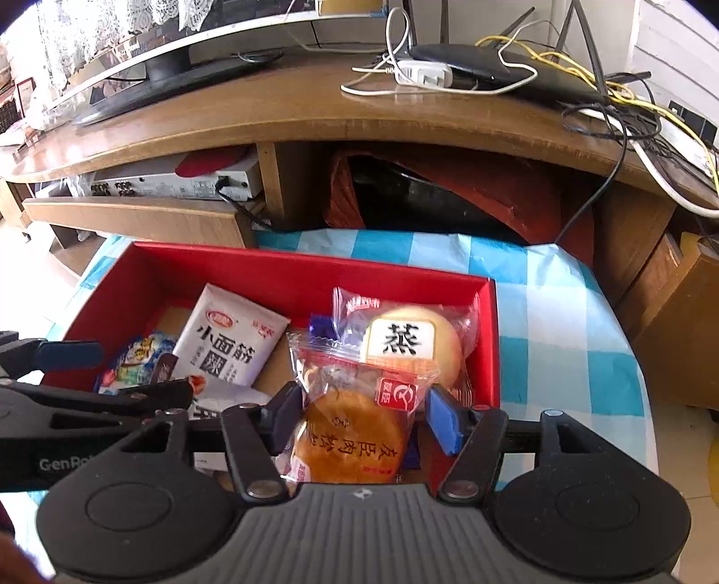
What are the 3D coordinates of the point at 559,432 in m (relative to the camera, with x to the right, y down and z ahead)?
(0.054, 0.033, 0.076)

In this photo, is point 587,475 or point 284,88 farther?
point 284,88

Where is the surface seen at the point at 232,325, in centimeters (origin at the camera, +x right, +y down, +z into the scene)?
(-9.3, 0.9, 22.7)

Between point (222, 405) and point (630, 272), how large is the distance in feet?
1.453

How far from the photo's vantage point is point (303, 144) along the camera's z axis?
0.299 meters

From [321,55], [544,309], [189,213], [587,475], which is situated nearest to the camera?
[587,475]

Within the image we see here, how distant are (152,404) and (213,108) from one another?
0.291m

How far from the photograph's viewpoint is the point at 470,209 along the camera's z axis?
1.101ft

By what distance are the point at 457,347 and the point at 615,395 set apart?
0.153 metres

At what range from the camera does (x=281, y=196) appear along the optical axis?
30.5 cm

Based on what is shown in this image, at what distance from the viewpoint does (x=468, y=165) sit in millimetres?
303

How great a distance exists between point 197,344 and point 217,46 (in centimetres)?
68.3

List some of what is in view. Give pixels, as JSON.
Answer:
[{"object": "clear wrapper", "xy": [355, 431]}]

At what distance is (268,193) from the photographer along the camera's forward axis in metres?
0.307

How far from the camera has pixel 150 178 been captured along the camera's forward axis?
32.6 cm

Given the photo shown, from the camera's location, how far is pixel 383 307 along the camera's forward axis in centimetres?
18.6

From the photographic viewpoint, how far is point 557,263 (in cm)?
25.7

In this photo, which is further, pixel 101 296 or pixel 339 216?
pixel 339 216
